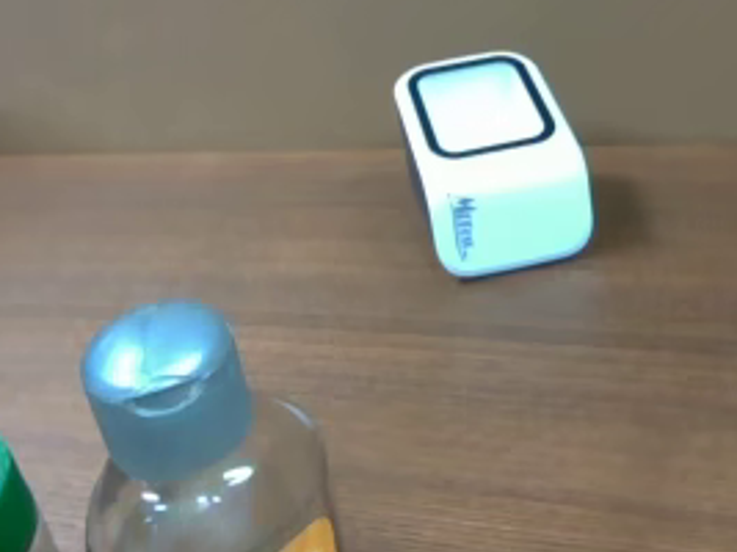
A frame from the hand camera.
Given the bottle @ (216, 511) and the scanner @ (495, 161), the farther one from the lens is the scanner.
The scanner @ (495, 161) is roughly 9.2 cm across.
